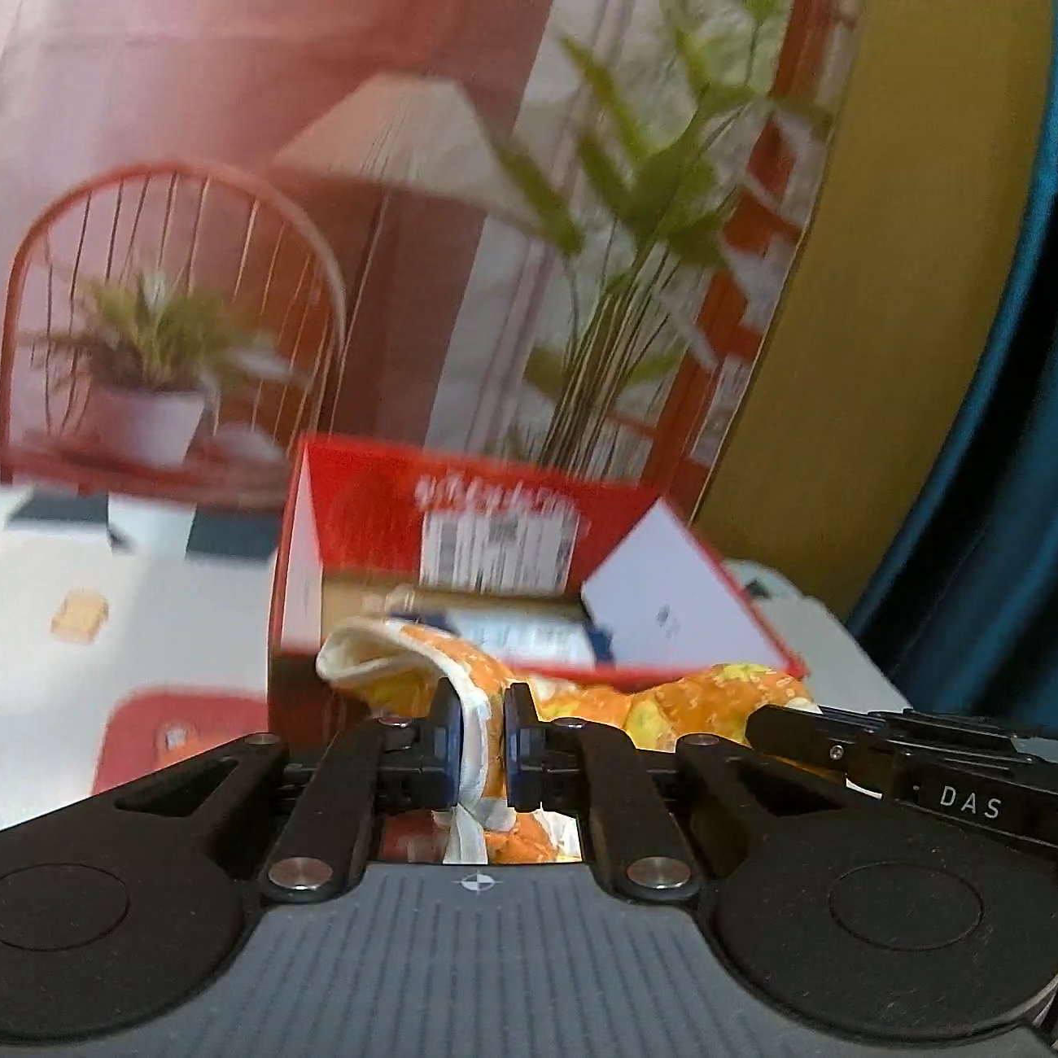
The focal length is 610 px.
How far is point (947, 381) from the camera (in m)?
0.600
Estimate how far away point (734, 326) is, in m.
0.677
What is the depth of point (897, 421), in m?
0.654
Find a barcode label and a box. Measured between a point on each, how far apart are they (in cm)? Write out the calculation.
Barcode label: pixel (519, 553), depth ≈ 51.0 cm
Box: pixel (378, 519), depth ≈ 47.1 cm
Offset across the image ≈ 11.5 cm
Depth offset = 51.0 − 47.1 = 3.9 cm
Distance = √(offset across the image² + depth offset²) = √(11.5² + 3.9²) = 12.1 cm
